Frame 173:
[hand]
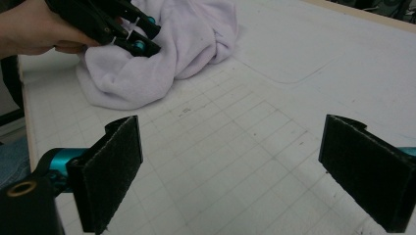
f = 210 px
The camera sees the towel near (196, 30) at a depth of 29.0cm.
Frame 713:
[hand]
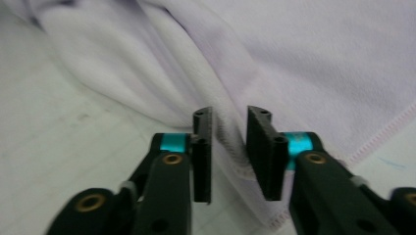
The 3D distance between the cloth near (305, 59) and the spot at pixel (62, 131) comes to 20.3cm.
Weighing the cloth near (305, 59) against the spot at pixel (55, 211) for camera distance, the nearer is the spot at pixel (55, 211).
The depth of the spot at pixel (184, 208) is 5.2cm.
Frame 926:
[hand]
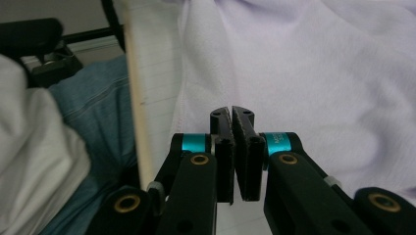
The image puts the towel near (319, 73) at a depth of 23.1cm.
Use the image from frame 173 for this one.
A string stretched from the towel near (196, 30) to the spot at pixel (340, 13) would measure 27.0cm.
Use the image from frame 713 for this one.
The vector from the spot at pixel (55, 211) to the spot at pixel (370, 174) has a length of 19.7cm.
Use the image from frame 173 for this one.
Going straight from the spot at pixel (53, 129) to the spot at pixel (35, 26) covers 12.2cm.
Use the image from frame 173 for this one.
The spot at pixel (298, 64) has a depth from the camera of 28.4cm.
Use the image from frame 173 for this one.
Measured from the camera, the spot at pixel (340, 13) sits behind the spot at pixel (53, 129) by 12.3cm.
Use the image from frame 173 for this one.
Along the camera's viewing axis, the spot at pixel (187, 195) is 17.9cm out.
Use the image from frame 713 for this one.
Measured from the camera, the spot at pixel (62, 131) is 16.8cm away.
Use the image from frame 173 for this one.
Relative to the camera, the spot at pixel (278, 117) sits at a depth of 22.6cm.
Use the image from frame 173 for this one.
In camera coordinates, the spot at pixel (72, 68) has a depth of 33.7cm.
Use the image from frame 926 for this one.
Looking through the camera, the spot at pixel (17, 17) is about 132.7cm away.
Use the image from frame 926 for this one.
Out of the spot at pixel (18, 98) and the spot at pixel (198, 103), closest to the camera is the spot at pixel (198, 103).
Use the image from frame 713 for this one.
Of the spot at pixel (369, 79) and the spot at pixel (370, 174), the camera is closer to the spot at pixel (370, 174).
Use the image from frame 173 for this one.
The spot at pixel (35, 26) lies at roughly 24.5cm from the camera.
